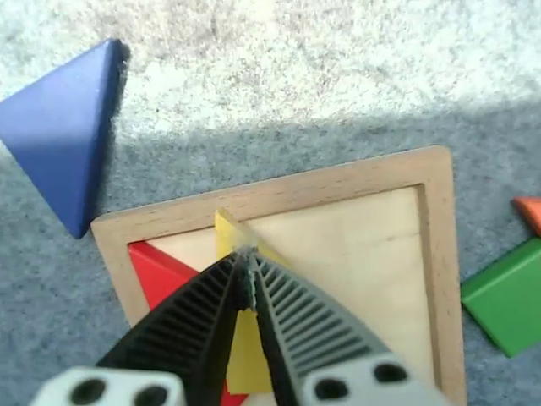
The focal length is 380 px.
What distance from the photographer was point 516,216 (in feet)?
0.457

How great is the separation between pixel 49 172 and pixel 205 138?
0.170 feet

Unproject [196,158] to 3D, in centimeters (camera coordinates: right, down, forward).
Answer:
(-2.6, -1.6, 13.4)

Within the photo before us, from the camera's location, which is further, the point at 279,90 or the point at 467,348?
the point at 467,348

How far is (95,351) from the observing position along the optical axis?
16.2cm

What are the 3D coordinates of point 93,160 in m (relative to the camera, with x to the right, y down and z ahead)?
(-0.058, -0.015, 0.125)

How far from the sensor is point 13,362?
0.539ft

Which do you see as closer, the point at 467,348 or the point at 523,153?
the point at 523,153

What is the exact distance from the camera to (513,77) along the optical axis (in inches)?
4.88

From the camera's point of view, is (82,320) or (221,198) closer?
(221,198)

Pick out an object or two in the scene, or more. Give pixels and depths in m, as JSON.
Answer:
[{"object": "red triangle", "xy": [156, 270], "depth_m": 0.137}, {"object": "square wooden tray", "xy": [439, 255], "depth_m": 0.136}, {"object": "yellow triangle", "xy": [226, 230], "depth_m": 0.130}, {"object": "blue triangle", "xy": [62, 127], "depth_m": 0.120}]

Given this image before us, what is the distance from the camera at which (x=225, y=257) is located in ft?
0.411

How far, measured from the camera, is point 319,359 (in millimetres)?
82

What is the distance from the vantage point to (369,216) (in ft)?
0.455

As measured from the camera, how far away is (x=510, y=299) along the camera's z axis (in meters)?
0.140

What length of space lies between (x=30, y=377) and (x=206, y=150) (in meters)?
0.130

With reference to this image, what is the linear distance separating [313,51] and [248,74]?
0.072 ft

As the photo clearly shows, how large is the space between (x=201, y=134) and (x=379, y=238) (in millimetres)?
74
